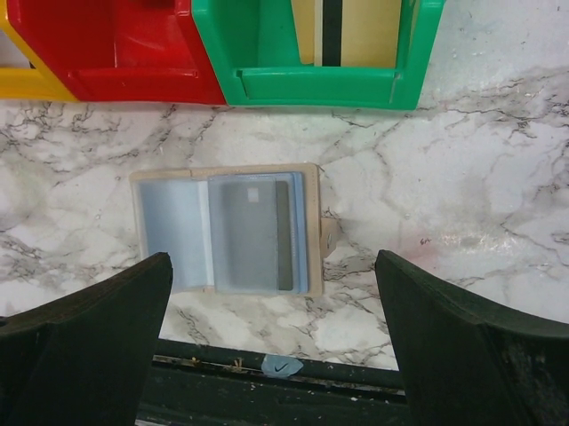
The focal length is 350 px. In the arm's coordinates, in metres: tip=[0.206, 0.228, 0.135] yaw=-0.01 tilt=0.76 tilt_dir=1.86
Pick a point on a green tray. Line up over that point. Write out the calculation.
Green tray: pixel (247, 35)
Where the gripper would land: (321, 217)
Error right in the image ≈ -0.042 m
Error up in the image ≈ 0.123 m
Image right, in the arm's axes = (cos(yaw), sin(yaw)) = (cos(-0.01), sin(-0.01)) = (1.000, -0.010)
Image up, in the arm's axes = (-sin(yaw), cos(yaw)) = (0.010, 1.000)
Move = error right * image right + error up * image up = -0.042 * (1.000, -0.010) + 0.123 * (0.010, 1.000) = (-0.041, 0.123) m
Target = tip + move = (0.206, 0.228) + (-0.041, 0.123) = (0.165, 0.351) m
Length of the move = sqrt((-0.041)^2 + 0.123^2) = 0.130 m
Lined up before moving (within 0.02 m)? 0.130 >= 0.02, so no
